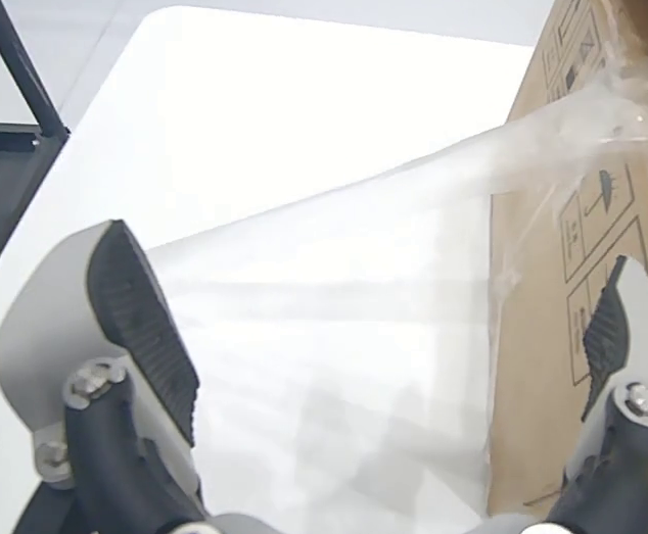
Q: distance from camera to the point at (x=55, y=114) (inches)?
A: 24.1 in
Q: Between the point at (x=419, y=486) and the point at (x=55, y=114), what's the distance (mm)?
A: 611 mm
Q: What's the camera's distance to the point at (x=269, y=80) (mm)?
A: 390 mm
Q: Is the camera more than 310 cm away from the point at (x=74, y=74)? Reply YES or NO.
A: NO
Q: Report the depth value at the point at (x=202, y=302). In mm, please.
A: 281 mm
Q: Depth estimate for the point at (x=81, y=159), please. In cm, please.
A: 33.9 cm
